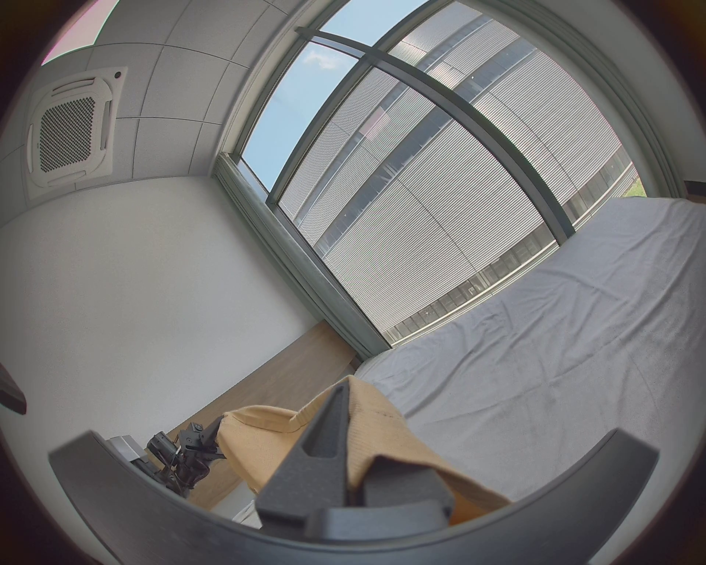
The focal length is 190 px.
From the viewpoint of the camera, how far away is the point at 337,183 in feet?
4.324

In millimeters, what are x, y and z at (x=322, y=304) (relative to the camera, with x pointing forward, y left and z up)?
(1460, 236, -165)

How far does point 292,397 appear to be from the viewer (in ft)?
3.289

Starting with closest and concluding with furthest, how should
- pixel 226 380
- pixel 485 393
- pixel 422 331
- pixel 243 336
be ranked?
pixel 485 393 → pixel 226 380 → pixel 243 336 → pixel 422 331

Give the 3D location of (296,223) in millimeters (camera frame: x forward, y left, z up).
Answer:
(1636, 509, 535)

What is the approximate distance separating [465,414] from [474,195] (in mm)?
1062

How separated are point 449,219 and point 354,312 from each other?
89.3 centimetres

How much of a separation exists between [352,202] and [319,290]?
0.688 m

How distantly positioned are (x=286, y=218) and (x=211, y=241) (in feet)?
2.251

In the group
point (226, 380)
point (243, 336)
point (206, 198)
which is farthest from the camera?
point (206, 198)

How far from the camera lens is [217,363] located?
2.959ft

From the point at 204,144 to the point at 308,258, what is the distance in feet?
5.505

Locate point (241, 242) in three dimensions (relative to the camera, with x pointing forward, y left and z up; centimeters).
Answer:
(152.5, 99.1, 35.1)

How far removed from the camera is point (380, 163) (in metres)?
1.120

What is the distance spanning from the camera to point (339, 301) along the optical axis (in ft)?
4.585

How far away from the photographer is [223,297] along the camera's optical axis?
1.166 m

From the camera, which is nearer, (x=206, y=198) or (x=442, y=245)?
(x=442, y=245)

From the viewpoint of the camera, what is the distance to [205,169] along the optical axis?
63.04 inches

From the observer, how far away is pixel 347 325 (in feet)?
4.634

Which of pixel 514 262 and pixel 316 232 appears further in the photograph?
pixel 316 232

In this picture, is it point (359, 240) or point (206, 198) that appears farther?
point (206, 198)

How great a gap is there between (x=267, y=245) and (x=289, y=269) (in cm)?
30.6

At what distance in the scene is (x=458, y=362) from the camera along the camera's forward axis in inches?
25.89
